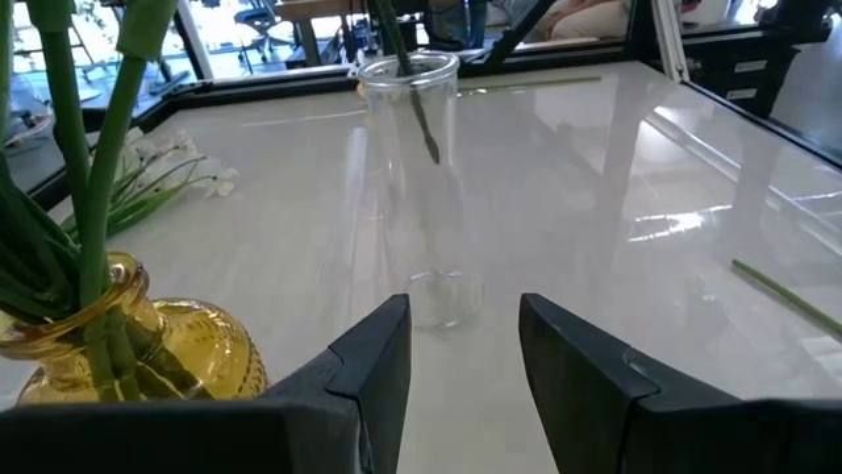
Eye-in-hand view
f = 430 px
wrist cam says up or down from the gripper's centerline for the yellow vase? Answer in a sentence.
I'd say down.
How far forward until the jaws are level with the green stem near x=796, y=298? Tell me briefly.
12.0cm forward.
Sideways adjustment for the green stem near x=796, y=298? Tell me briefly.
20.2cm to the right.
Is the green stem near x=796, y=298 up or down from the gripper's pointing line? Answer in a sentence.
Go down.
